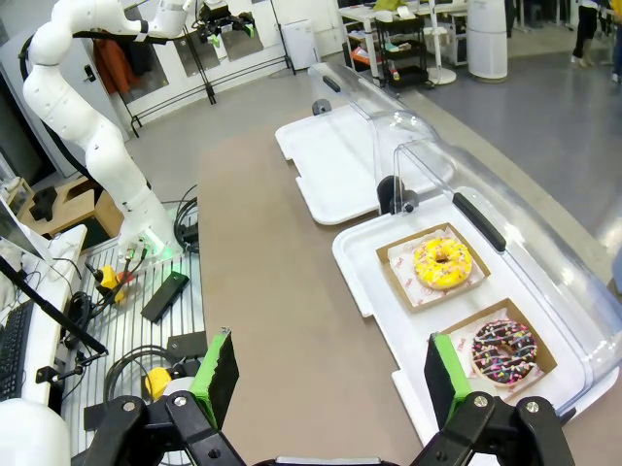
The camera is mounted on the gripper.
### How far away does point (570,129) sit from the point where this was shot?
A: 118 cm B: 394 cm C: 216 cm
C: 216 cm

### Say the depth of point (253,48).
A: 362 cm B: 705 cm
A: 362 cm

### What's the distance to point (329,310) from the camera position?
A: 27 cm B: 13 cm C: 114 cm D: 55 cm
D: 55 cm

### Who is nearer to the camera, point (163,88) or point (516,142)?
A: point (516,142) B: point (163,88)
A: point (516,142)

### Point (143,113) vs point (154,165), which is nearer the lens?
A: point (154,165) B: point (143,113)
A: point (154,165)

